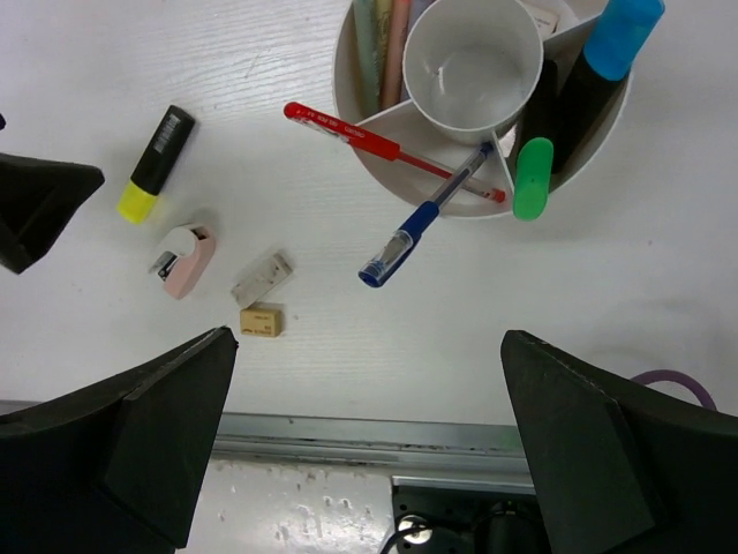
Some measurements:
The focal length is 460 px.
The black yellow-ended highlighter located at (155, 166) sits 30.3 cm from the gripper's fingertips.
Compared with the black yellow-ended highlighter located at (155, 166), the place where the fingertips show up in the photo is lower.
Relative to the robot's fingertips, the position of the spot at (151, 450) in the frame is lower.
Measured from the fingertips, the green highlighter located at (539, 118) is 16.1 cm away.
